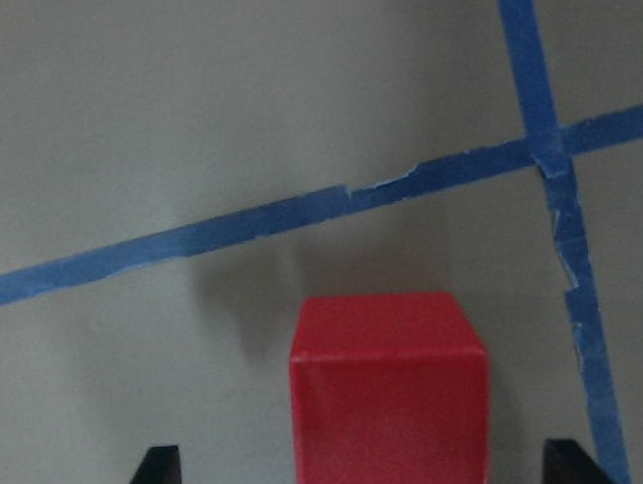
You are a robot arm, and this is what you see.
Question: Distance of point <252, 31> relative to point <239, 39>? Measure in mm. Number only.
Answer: 4

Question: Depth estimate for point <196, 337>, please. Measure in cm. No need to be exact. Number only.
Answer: 20

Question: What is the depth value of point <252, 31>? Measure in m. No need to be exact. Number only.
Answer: 0.18

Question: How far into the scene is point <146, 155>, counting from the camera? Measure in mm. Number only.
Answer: 184

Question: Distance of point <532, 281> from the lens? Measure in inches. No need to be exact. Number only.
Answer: 7

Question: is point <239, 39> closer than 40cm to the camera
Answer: yes

